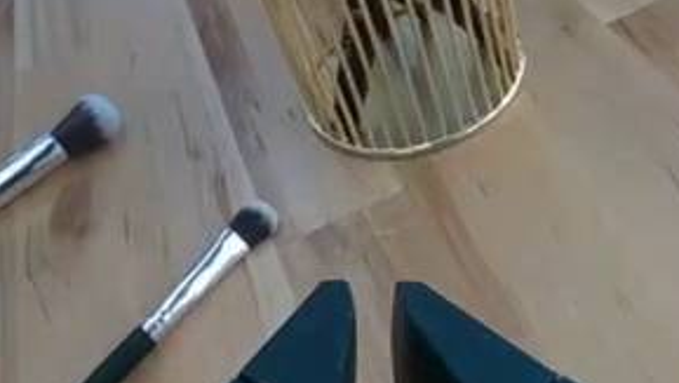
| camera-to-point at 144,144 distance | 29.3 centimetres |
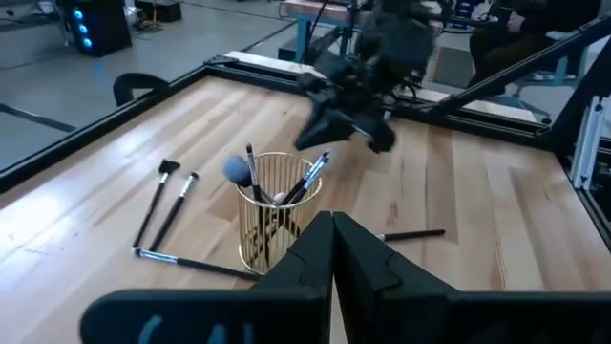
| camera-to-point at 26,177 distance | 38.9 centimetres |
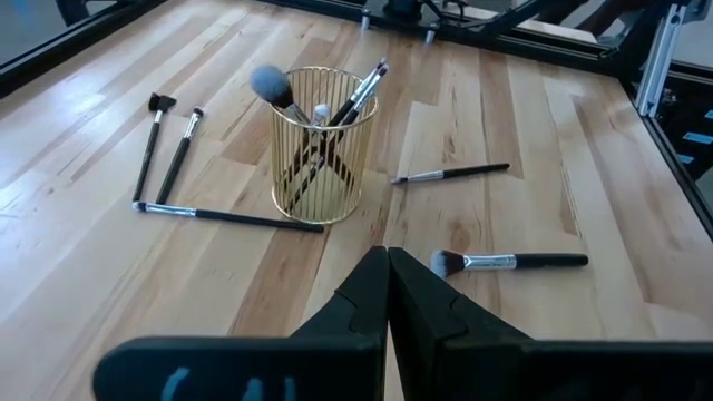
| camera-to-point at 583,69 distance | 56.7 centimetres |
